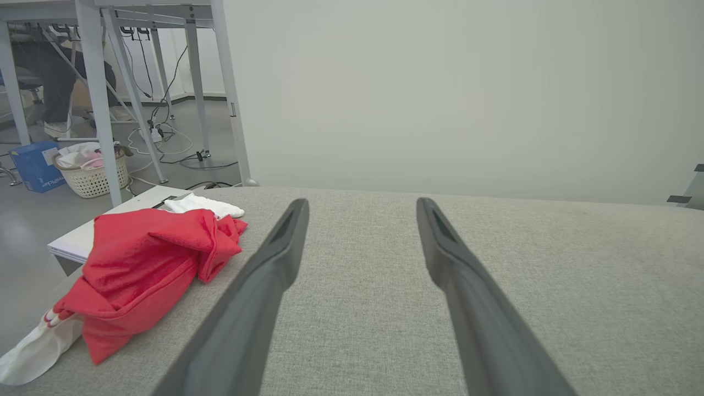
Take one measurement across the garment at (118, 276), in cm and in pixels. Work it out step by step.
Real span ≈ 15.0 cm
Edges: (73, 313), (202, 209)
Span in the image = √((202 − 73)² + (313 − 209)²) = 166 px
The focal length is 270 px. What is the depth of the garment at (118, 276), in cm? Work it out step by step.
Distance = focal length × real span ÷ span in the image = 270 × 15.0 ÷ 166 = 24.4 cm
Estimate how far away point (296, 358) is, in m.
0.217
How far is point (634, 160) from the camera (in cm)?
62.1
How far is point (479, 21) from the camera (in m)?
0.519
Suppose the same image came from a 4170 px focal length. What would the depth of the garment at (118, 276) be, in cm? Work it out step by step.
Distance = focal length × real span ÷ span in the image = 4170 × 15.0 ÷ 166 = 376.8 cm
